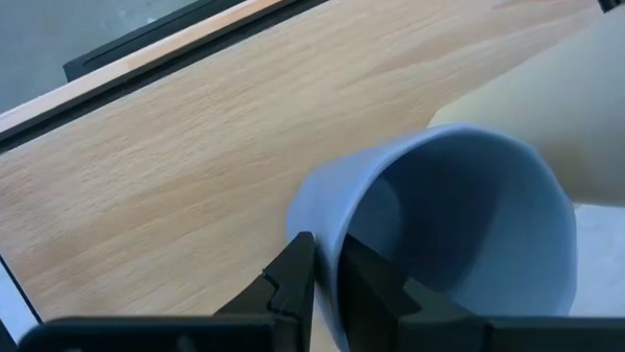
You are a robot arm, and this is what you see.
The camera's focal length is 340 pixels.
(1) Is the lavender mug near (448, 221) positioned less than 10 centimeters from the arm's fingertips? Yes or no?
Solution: Yes
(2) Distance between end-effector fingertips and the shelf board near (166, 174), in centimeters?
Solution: 11.1 centimeters
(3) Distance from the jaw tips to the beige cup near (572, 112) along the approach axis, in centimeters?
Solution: 1.6 centimeters
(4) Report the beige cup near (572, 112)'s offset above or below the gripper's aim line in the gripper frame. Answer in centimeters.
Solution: Up: 4.2 centimeters
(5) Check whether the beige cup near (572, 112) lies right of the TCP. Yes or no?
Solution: Yes
